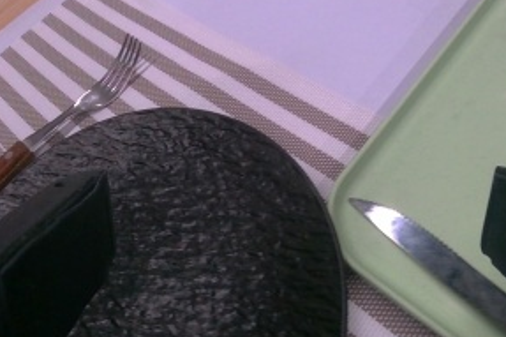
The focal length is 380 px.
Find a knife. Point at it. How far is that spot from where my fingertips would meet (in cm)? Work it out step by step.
Where the fingertips would meet: at (290, 184), depth ≈ 11.4 cm
Knife: at (434, 256), depth ≈ 17.8 cm
Ahead = object depth − fingertip depth = 17.8 − 11.4 = 6.4 cm
Right of the fingertips ≈ 7.3 cm
Down from the fingertips ≈ 3.8 cm
Straight-line distance = √(ahead² + right² + down²) = √(6.4² + 7.3² + 3.8²) = 10.4 cm
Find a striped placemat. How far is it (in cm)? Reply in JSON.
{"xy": [208, 74], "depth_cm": 26.5}
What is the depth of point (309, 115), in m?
0.233
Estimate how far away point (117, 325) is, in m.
0.186
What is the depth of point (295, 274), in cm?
17.4
